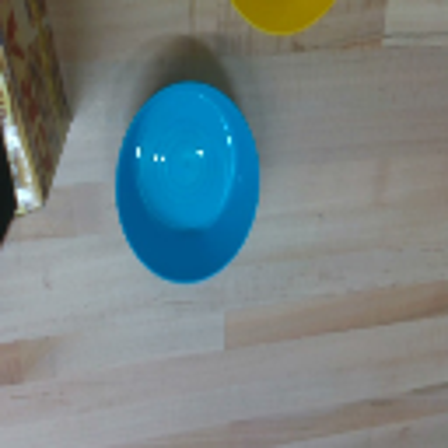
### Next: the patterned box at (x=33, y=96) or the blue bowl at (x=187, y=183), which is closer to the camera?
Pretty sure it's the patterned box.

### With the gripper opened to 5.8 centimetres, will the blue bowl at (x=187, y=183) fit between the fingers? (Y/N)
N.

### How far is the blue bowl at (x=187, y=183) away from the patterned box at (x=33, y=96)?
Around 160 millimetres, point to point.

